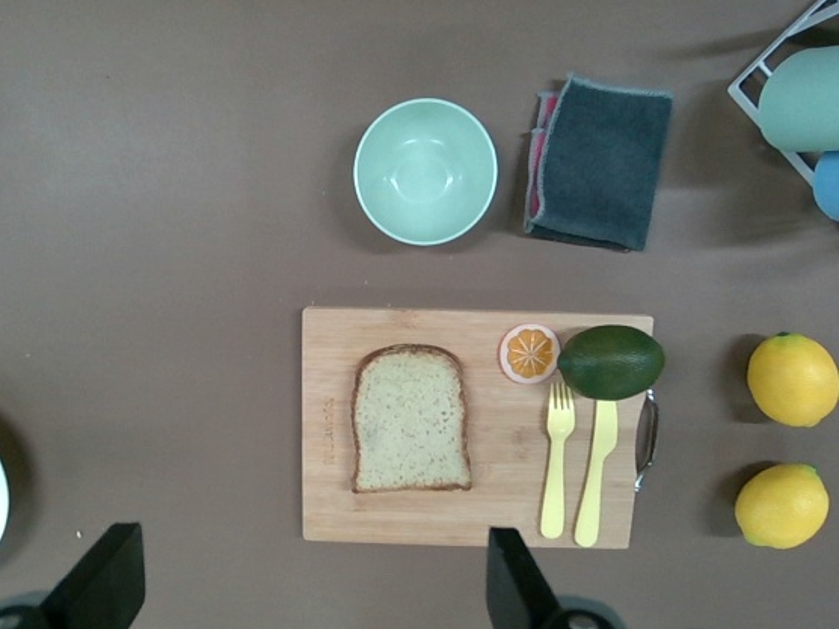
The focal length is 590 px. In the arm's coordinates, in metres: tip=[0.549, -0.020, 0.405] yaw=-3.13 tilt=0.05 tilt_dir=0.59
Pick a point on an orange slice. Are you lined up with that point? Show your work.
Orange slice: at (528, 349)
Where the gripper would land: (362, 331)
Offset right in the image ~ 0.156 m
Offset up in the image ~ -0.017 m
Image right, in the arm's axes = (cos(yaw), sin(yaw)) = (cos(-3.13), sin(-3.13)) = (-1.000, -0.012)
Image up, in the arm's axes = (-sin(yaw), cos(yaw)) = (0.012, -1.000)
Move = offset right * image right + offset up * image up = 0.156 * (-1.000, -0.012) + (-0.017) * (0.012, -1.000) = (-0.156, 0.015) m
Target = tip + move = (0.549, -0.020) + (-0.156, 0.015) = (0.393, -0.005) m
Length of the move = sqrt((-0.156)**2 + 0.015**2) = 0.157 m
Lined up (within 0.02 m)? 0.157 >= 0.02, so no
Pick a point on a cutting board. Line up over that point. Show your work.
Cutting board: at (509, 412)
Where the gripper would land: (362, 331)
Offset right in the image ~ 0.141 m
Offset up in the image ~ -0.080 m
Image right, in the arm's axes = (cos(yaw), sin(yaw)) = (cos(-3.13), sin(-3.13)) = (-1.000, -0.012)
Image up, in the arm's axes = (-sin(yaw), cos(yaw)) = (0.012, -1.000)
Move = offset right * image right + offset up * image up = 0.141 * (-1.000, -0.012) + (-0.080) * (0.012, -1.000) = (-0.142, 0.078) m
Target = tip + move = (0.549, -0.020) + (-0.142, 0.078) = (0.407, 0.058) m
Length of the move = sqrt((-0.142)**2 + 0.078**2) = 0.162 m
Lined up to begin with (within 0.02 m)? 0.162 >= 0.02, so no
